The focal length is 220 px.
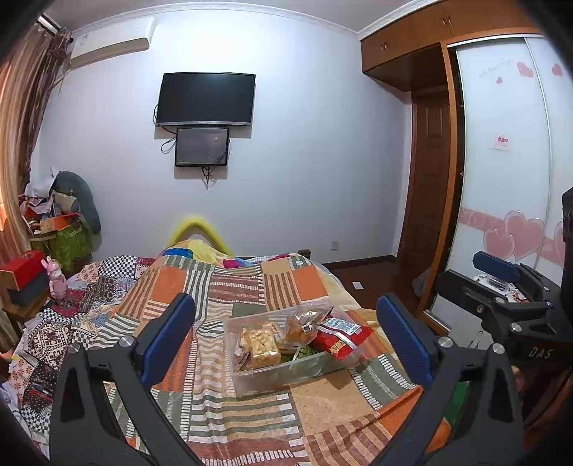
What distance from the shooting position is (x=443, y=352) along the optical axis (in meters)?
0.058

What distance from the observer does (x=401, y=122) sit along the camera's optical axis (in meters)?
1.976

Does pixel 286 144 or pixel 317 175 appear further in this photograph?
pixel 317 175

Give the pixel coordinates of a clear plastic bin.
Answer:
[271, 376]

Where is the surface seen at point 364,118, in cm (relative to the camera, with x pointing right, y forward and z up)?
(73.7, 182.8, 108.7)

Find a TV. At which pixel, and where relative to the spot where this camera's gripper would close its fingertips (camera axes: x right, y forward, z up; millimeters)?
[206,98], offset (-590, 1176, 1000)

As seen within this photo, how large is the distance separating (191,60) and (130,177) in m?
1.043

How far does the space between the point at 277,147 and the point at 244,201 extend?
501mm

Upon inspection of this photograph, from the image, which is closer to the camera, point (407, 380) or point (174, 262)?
point (407, 380)

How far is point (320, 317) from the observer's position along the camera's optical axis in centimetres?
36.7

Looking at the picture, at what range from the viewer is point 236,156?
5.191 feet

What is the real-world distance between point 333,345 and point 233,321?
214mm

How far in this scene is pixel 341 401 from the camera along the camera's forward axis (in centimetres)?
28.3

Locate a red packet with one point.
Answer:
(340,339)

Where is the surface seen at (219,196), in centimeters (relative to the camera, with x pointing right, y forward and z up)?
(-52.2, 162.8, 27.0)

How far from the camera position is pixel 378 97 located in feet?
5.944

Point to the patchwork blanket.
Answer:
(250,422)

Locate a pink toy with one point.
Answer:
(55,280)

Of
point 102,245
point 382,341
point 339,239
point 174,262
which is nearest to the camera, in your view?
point 382,341

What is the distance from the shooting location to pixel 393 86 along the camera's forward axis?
182.2 centimetres

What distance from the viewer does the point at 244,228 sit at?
176.6 centimetres

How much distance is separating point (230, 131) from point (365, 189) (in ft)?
4.474
